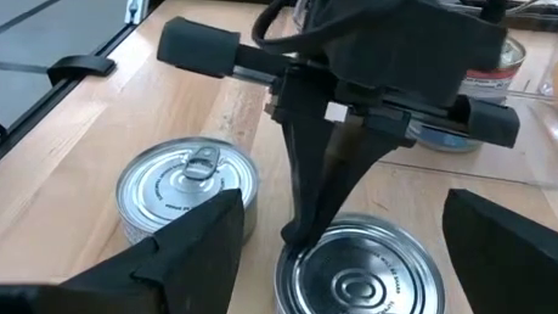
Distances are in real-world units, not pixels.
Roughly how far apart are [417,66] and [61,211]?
10.47 inches

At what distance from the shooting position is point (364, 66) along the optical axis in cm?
14.4

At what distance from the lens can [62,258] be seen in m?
0.266

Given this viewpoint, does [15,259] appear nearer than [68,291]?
No

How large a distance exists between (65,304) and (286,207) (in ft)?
0.893

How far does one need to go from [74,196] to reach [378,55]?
25.7 centimetres

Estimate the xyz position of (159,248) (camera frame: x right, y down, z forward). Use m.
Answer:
(-0.021, 0.016, 0.072)

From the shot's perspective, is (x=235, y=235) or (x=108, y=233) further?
(x=108, y=233)

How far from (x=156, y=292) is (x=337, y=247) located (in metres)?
0.180

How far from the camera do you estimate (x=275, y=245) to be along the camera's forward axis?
0.921 ft

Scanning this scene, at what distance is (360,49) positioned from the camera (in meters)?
0.141

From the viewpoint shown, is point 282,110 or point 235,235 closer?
point 235,235

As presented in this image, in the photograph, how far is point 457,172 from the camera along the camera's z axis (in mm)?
356

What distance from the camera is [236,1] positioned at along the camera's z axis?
2.101 ft

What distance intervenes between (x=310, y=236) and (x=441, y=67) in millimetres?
123

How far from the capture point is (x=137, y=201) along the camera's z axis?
24.3 cm

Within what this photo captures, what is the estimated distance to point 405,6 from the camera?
132 mm

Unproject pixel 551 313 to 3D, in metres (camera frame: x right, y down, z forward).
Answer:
(0.046, 0.026, 0.064)

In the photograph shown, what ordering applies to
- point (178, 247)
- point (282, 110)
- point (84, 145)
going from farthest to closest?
point (84, 145) → point (282, 110) → point (178, 247)

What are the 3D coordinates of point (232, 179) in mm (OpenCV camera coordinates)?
(-30, 14, 264)

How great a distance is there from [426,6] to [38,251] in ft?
0.890

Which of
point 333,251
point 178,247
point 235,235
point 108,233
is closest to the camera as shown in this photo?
point 178,247

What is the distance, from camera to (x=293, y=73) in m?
0.187
